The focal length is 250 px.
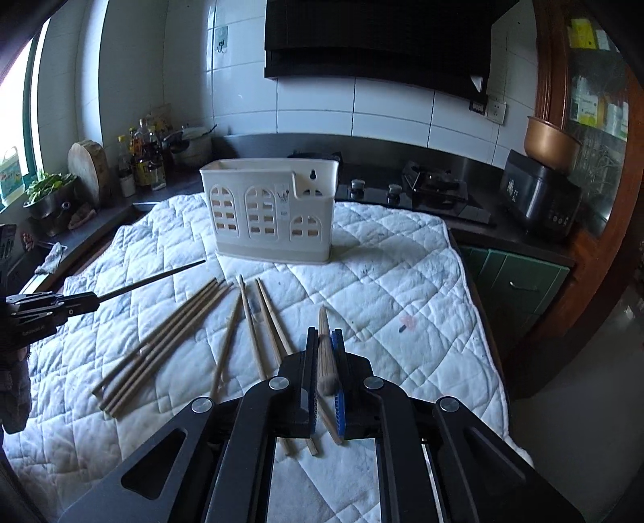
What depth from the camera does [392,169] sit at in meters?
0.948

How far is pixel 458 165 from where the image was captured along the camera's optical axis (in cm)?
88.6

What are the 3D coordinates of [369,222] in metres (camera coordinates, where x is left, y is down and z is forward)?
(-0.098, -0.105, 0.490)

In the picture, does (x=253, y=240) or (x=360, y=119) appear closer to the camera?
(x=253, y=240)

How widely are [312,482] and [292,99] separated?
116.9 centimetres

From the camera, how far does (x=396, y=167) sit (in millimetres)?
957

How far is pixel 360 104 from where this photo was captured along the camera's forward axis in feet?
2.752

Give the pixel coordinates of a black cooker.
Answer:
[539, 201]

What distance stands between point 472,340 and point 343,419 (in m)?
0.275

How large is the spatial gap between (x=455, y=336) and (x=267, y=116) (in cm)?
109.6

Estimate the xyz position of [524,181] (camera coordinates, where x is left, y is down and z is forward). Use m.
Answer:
(-0.656, -0.298, 0.554)

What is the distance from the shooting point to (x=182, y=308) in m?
0.288

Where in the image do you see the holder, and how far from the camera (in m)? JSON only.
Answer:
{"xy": [270, 213], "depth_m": 0.328}

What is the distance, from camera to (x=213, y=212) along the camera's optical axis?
13.60 inches

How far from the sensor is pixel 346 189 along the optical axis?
70.7 cm

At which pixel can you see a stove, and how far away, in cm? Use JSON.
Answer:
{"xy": [427, 189], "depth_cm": 71.8}

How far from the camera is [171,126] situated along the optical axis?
95.6 centimetres

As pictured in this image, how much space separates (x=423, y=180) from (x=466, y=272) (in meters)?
0.465

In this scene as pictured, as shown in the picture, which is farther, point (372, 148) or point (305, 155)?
point (372, 148)
